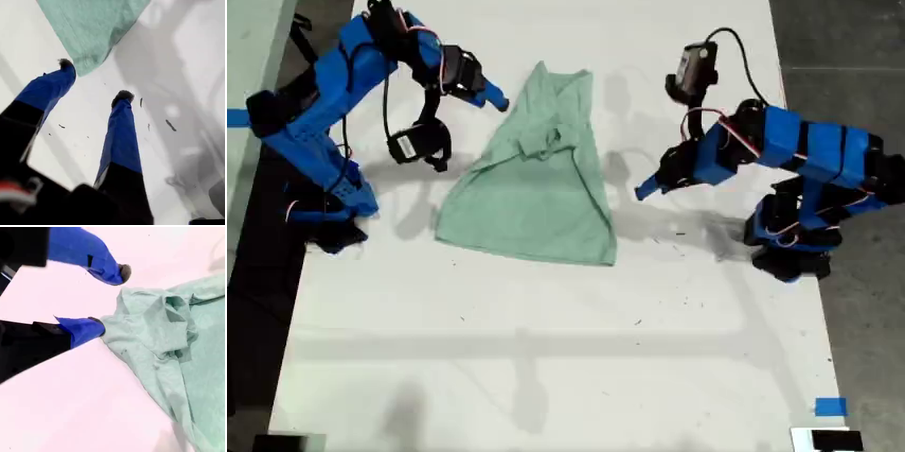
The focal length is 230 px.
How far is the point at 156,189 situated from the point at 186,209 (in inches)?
1.64

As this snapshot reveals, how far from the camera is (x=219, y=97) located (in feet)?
0.696

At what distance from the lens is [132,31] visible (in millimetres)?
230

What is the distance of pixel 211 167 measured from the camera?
9.61 inches

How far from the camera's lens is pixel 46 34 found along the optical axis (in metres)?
0.286

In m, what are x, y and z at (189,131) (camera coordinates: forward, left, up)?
(0.240, -0.080, -0.020)

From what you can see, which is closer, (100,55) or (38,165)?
(100,55)

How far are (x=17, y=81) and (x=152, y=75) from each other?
0.211 m

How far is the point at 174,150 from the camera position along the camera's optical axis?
0.258 m

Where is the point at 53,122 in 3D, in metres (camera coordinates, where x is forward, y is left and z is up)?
(0.338, 0.087, -0.015)

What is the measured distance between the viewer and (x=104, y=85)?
0.271 metres

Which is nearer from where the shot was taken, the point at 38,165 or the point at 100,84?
the point at 100,84

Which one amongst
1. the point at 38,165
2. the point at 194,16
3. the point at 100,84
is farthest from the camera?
the point at 38,165

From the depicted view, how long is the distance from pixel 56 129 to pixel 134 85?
0.150 m

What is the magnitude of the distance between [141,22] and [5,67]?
224 mm

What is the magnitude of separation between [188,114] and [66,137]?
18.1 centimetres

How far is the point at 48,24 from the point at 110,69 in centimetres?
9.6

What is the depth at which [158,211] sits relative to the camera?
307 millimetres

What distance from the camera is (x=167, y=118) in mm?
247

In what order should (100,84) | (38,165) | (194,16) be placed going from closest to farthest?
(194,16), (100,84), (38,165)

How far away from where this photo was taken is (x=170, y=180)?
10.88 inches

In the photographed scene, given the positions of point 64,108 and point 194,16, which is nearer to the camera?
point 194,16

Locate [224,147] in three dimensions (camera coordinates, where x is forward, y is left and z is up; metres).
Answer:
(0.228, -0.110, -0.034)
